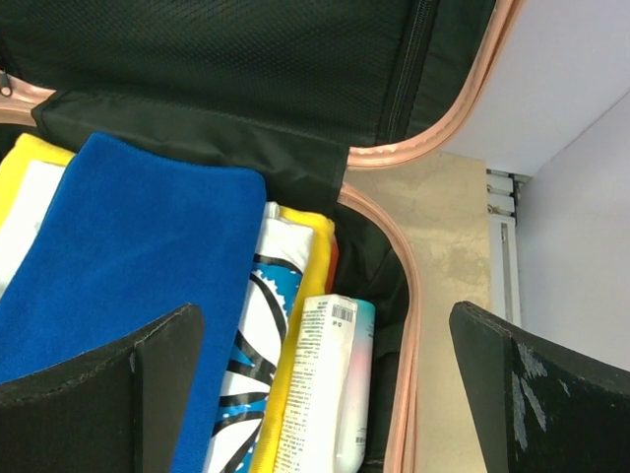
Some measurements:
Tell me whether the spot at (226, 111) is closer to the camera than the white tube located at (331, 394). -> No.
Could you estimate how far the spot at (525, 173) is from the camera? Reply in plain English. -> The spot at (525, 173) lies at roughly 55.4 cm from the camera.
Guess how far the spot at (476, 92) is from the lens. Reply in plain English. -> The spot at (476, 92) has a depth from the camera of 28.4 cm.
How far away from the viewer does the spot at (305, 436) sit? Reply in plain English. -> The distance from the camera to the spot at (305, 436) is 27.6 cm.
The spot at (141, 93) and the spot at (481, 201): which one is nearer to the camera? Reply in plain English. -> Between the spot at (141, 93) and the spot at (481, 201), the lens is nearest to the spot at (141, 93).
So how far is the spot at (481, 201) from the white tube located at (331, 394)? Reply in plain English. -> The white tube located at (331, 394) lies at a distance from the spot at (481, 201) of about 33.7 cm.
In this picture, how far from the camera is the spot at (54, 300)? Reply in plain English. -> From the viewpoint of this photo, the spot at (54, 300) is 27.9 cm away.
